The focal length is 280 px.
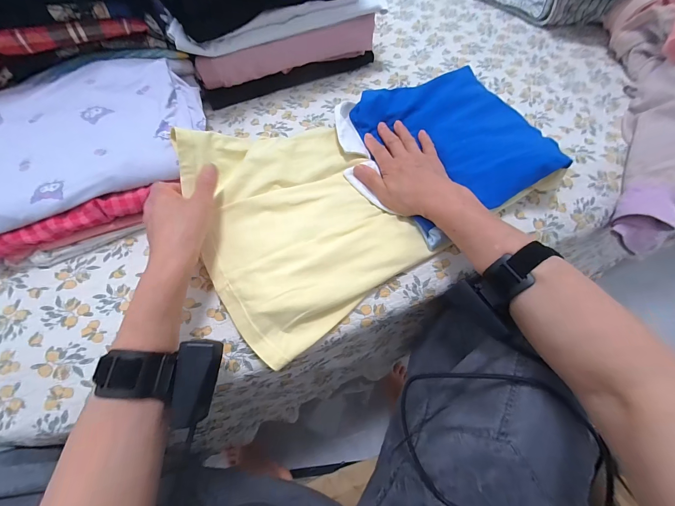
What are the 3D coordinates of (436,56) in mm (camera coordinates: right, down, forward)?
(180, -359, 520)

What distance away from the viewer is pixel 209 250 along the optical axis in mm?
332

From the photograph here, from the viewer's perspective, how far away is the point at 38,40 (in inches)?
13.68

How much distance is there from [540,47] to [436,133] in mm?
336

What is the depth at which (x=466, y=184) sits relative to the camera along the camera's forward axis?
14.26 inches

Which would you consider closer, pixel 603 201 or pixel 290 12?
pixel 603 201

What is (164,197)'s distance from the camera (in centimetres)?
29.9

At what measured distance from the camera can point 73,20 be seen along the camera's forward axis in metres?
0.351

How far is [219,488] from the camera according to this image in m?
0.357

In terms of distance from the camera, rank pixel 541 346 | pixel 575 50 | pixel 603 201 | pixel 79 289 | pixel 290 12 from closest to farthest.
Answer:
1. pixel 541 346
2. pixel 79 289
3. pixel 603 201
4. pixel 290 12
5. pixel 575 50

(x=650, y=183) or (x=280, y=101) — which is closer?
(x=650, y=183)

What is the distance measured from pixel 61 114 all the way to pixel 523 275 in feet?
1.830

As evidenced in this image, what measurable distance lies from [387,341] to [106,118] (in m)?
0.489

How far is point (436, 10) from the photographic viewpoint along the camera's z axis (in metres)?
0.589

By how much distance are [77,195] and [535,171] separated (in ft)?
1.733

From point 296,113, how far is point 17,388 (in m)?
0.480

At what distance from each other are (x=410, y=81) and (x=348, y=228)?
33.0 cm

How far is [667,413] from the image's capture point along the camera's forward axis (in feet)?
0.625

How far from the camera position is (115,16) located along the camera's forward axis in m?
0.369

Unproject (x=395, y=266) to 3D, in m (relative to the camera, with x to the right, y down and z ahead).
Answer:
(0.067, 0.016, 0.332)

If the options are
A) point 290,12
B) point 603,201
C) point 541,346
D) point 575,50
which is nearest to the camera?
point 541,346

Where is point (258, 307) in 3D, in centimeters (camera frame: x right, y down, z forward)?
(-8.5, 5.8, 30.4)

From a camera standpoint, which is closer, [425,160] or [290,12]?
[425,160]
